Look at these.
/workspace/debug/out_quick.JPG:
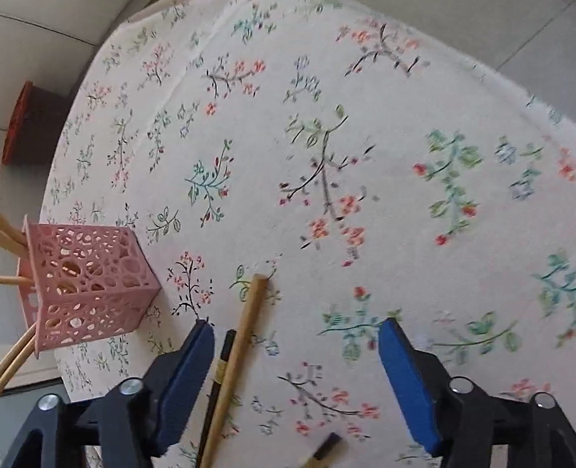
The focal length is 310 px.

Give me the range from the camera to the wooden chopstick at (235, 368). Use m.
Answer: 0.182 meters
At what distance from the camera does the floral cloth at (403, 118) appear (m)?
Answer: 0.139 meters
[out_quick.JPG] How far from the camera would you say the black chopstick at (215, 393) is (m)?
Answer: 0.188 meters
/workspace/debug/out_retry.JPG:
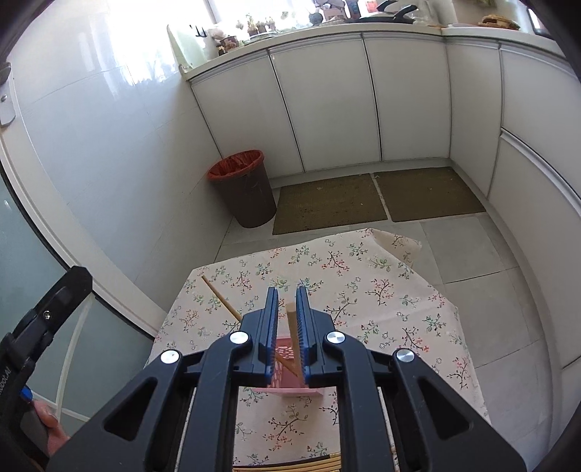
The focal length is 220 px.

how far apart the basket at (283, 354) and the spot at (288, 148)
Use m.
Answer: 0.967 meters
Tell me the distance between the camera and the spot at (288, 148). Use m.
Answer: 1.032 meters
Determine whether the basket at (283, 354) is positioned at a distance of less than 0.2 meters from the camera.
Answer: no
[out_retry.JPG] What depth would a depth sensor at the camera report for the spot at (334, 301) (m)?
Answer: 0.388 meters
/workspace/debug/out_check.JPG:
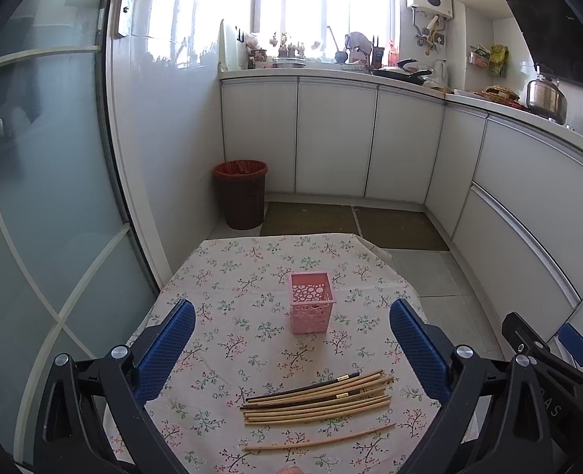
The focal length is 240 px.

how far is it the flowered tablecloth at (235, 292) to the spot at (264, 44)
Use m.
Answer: 1.687 meters
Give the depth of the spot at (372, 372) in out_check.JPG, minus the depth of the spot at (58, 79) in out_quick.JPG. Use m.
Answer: -0.372 meters
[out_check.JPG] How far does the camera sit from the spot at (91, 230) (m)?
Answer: 0.304 meters
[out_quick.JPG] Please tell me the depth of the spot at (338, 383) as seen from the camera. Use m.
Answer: 0.151 meters
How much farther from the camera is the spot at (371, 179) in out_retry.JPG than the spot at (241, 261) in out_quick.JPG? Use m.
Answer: 0.879 meters
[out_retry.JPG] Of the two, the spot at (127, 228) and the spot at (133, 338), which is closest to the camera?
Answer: the spot at (133, 338)
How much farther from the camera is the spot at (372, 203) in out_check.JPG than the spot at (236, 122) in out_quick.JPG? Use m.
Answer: 1.194 meters
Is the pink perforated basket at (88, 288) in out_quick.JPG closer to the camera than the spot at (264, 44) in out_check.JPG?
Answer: yes
